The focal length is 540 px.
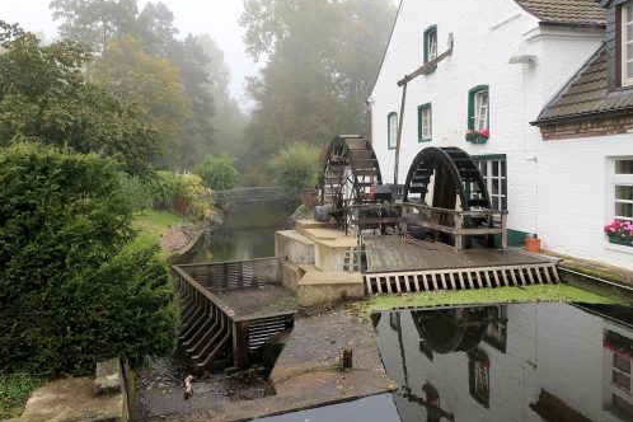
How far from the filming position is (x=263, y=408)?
16.8ft

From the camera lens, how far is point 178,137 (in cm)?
4293

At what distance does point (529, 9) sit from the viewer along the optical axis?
1098 centimetres

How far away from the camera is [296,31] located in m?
46.0

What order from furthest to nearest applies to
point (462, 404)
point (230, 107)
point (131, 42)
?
point (230, 107) > point (131, 42) > point (462, 404)

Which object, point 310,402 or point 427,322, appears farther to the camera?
point 427,322

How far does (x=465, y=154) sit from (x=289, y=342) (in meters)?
6.96

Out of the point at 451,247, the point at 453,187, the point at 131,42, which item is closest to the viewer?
the point at 451,247

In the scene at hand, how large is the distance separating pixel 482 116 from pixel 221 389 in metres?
9.13

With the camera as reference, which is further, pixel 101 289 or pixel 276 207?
pixel 276 207

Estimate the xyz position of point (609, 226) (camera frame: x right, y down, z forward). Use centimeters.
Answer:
(499, 27, 914)

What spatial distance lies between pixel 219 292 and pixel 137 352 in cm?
746

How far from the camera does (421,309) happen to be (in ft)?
27.5

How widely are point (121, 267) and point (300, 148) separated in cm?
2872

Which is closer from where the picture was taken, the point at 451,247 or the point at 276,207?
the point at 451,247

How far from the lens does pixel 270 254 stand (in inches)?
832

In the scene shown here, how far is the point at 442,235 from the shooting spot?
1296cm

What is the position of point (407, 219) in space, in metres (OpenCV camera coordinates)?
(2.25, 0.20, 13.32)

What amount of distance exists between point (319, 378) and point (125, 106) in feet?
40.7

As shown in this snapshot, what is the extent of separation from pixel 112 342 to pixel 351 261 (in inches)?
219

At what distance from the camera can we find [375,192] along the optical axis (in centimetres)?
1438

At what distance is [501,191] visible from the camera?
1244cm

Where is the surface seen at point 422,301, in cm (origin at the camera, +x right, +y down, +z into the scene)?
(170, 146, 868)
